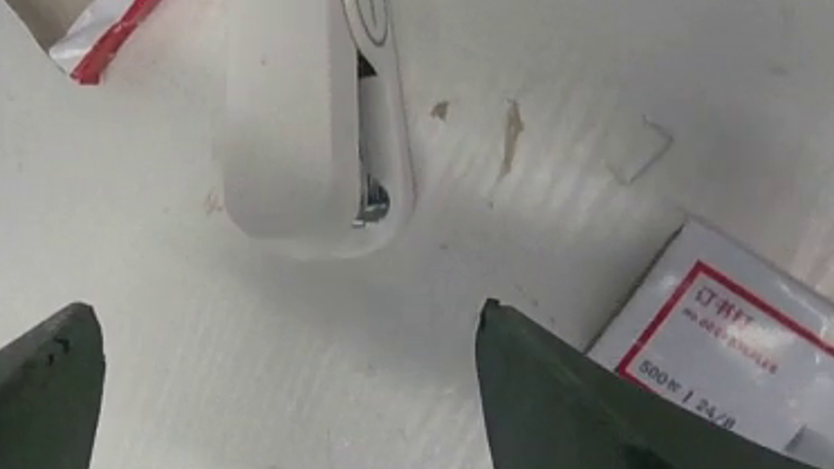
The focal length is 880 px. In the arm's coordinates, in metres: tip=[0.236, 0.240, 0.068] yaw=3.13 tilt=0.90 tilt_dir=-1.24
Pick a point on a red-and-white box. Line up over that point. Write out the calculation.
Red-and-white box: at (723, 335)
Where the gripper would land: (382, 287)
Offset right in the image ≈ 0.069 m
Offset up in the image ≈ -0.004 m
Image right, in the arm's axes = (cos(yaw), sin(yaw)) = (cos(3.13), sin(3.13)) = (-1.000, 0.012)
Image up, in the arm's axes = (-sin(yaw), cos(yaw)) = (-0.012, -1.000)
Move = offset right · image right + offset up · image up = 0.069 · (-1.000, 0.012) + (-0.004) · (-0.012, -1.000) = (-0.069, 0.005) m
Goal = tip + move = (0.236, 0.240) + (-0.069, 0.005) = (0.167, 0.245) m
Distance to move = √((-0.069)² + 0.005²) = 0.069 m
Lined up before the move (within 0.02 m)? 0.069 ≥ 0.02, so no
